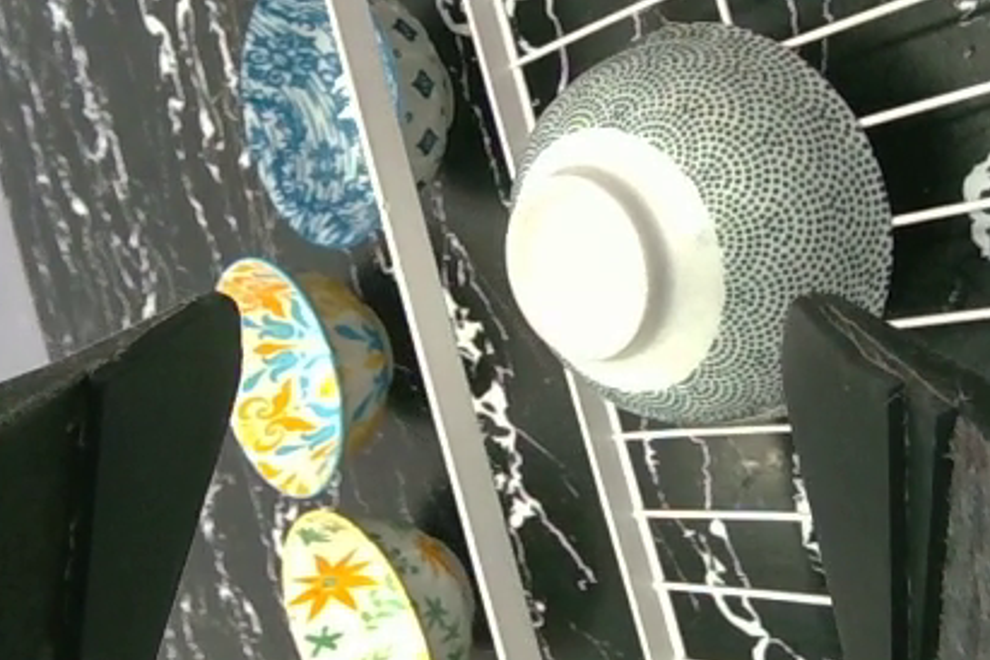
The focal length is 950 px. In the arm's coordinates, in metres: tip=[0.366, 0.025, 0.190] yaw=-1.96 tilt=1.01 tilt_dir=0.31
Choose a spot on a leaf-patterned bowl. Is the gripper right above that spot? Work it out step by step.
Leaf-patterned bowl: at (350, 605)
Where the gripper would land: (852, 215)
Error right in the picture ≈ -0.287 m
Error up in the picture ≈ -0.253 m
Picture right, in the arm's axes = (cos(yaw), sin(yaw)) = (cos(-1.96), sin(-1.96)) = (-0.379, -0.925)
Picture up, in the arm's axes = (-sin(yaw), cos(yaw)) = (0.925, -0.379)
Move = error right × picture right + error up × picture up = -0.287 × (-0.379, -0.925) + (-0.253) × (0.925, -0.379) = (-0.125, 0.361) m
Goal = tip + move = (0.366, 0.025) + (-0.125, 0.361) = (0.241, 0.386) m
Length of the move = √((-0.125)² + 0.361²) = 0.382 m
Lined up (within 0.02 m)? 0.382 ≥ 0.02, so no
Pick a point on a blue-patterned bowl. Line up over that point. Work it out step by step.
Blue-patterned bowl: at (302, 128)
Where the gripper would land: (852, 215)
Error right in the picture ≈ -0.289 m
Error up in the picture ≈ -0.001 m
Picture right, in the arm's axes = (cos(yaw), sin(yaw)) = (cos(-1.96), sin(-1.96)) = (-0.379, -0.925)
Picture up, in the arm's axes = (-sin(yaw), cos(yaw)) = (0.925, -0.379)
Move = error right × picture right + error up × picture up = -0.289 × (-0.379, -0.925) + (-0.001) × (0.925, -0.379) = (0.109, 0.268) m
Goal = tip + move = (0.366, 0.025) + (0.109, 0.268) = (0.475, 0.293) m
Length of the move = √(0.109² + 0.268²) = 0.289 m
Lined up to begin with (within 0.02 m)? 0.289 ≥ 0.02, so no
